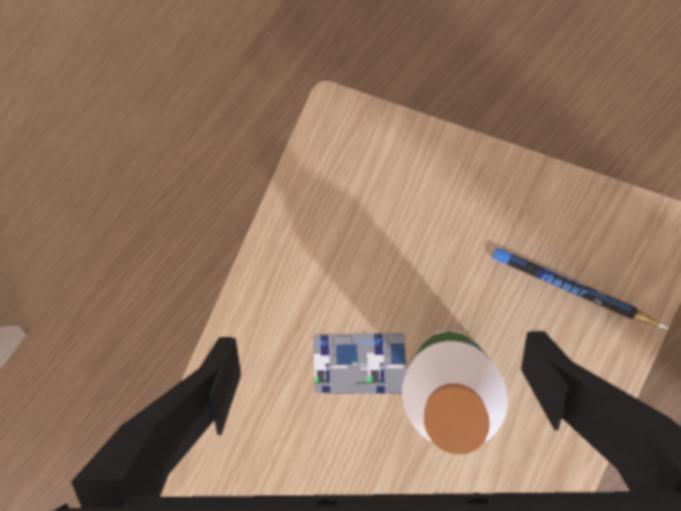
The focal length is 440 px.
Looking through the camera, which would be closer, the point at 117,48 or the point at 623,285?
the point at 623,285

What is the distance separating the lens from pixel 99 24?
1573 mm

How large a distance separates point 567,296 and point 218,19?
1.481 meters

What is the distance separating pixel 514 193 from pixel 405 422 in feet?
0.737

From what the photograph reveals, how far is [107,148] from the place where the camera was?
151.0 centimetres

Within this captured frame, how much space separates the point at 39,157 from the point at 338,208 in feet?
5.218

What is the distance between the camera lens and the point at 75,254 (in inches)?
58.86

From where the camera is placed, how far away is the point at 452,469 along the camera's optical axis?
0.381 metres

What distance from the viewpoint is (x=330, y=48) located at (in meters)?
0.448

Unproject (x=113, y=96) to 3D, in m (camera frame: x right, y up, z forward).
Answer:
(-0.779, 0.546, 1.527)

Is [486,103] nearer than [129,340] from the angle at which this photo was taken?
Yes

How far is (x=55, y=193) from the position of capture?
154.0cm

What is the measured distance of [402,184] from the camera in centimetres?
41.7

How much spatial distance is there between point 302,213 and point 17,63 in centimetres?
179.6

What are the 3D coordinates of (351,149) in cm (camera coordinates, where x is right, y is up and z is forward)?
(1.1, 10.3, 43.2)

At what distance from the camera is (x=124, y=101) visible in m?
1.514

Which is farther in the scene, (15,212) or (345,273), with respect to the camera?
(15,212)
